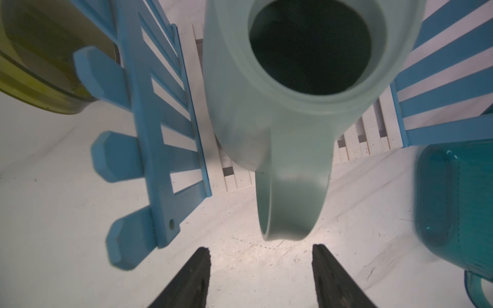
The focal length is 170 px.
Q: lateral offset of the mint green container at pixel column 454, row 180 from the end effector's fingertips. It's 280 mm to the right.
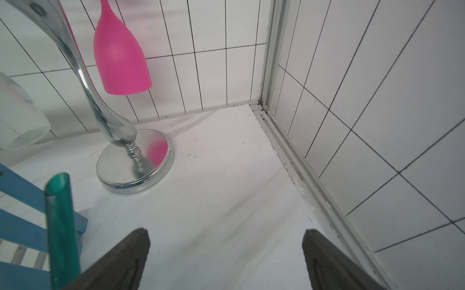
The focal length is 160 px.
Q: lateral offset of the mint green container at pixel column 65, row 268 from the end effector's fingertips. It's 109 mm to the left.
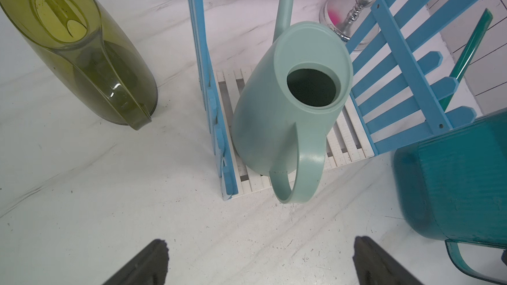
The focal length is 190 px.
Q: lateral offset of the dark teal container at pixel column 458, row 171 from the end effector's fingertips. It's 289 mm to the right.
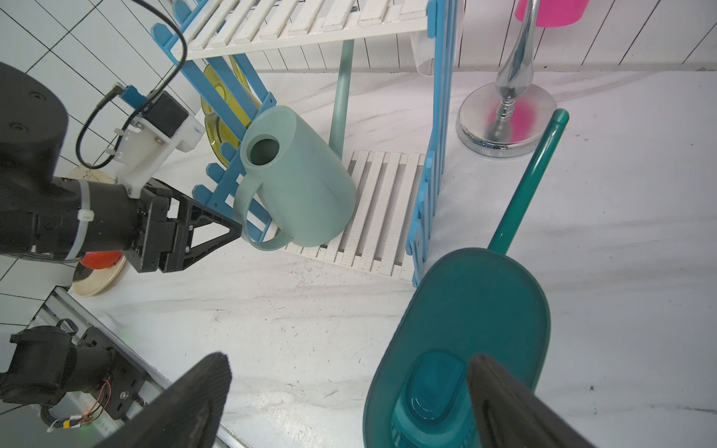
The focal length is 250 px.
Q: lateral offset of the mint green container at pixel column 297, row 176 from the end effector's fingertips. It's 68 mm to the left.
